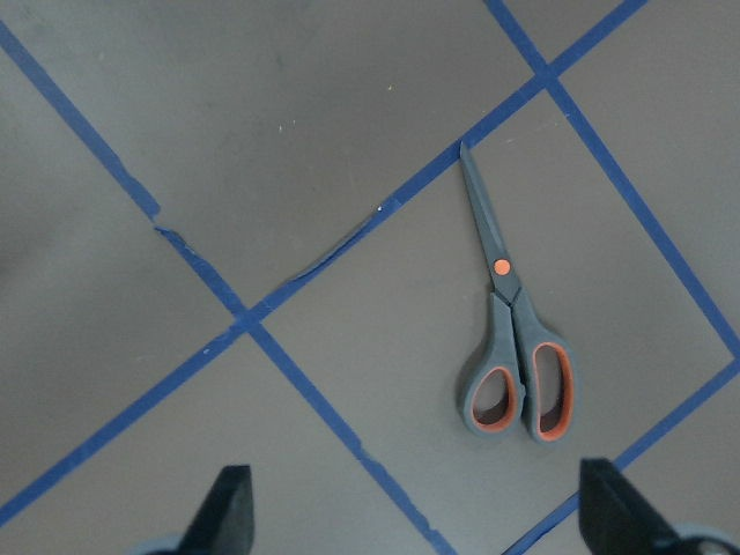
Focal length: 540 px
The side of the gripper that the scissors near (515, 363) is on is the right.
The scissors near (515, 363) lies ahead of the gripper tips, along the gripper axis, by 7 in.
